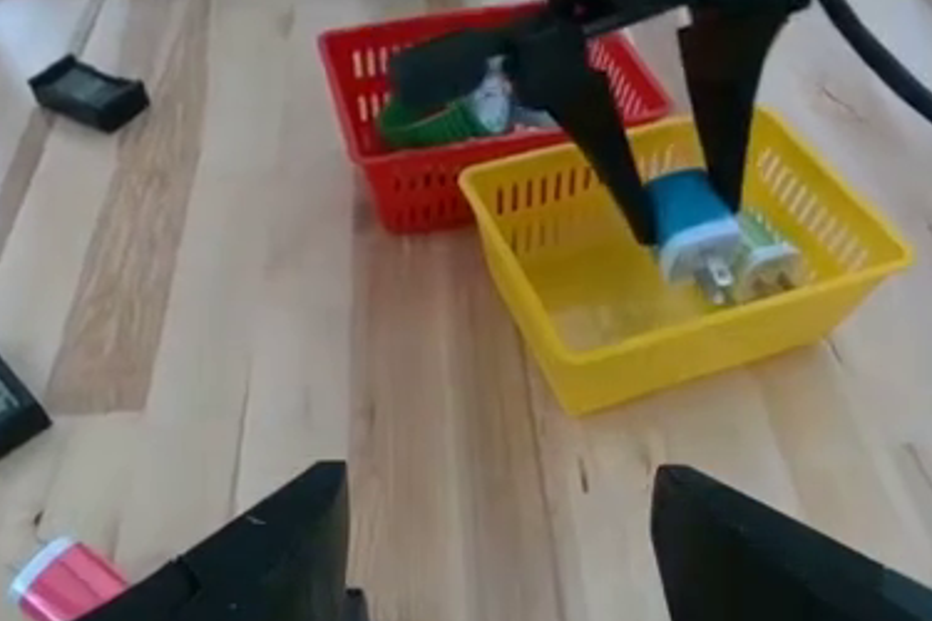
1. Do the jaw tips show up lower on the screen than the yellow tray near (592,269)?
yes
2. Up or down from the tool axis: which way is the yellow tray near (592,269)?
down
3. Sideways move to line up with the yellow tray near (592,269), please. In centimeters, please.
right 6.9
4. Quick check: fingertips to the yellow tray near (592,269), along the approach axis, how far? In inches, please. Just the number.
11.0
